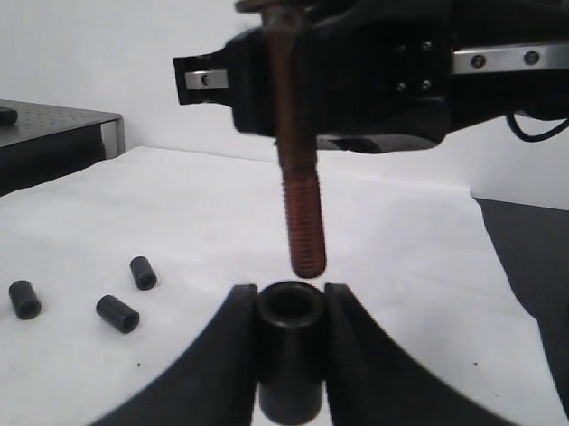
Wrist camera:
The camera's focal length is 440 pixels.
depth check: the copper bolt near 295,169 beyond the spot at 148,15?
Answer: No
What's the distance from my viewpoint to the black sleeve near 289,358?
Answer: Roughly 0.103 meters from the viewpoint.
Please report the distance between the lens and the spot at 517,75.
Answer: Approximately 0.141 meters.
